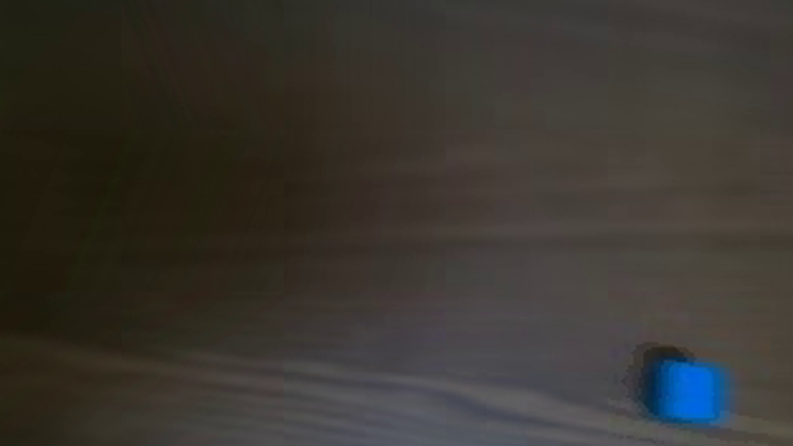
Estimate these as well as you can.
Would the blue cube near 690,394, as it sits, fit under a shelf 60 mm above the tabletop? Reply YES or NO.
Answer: YES.
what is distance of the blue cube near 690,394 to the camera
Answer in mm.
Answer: About 394 mm.
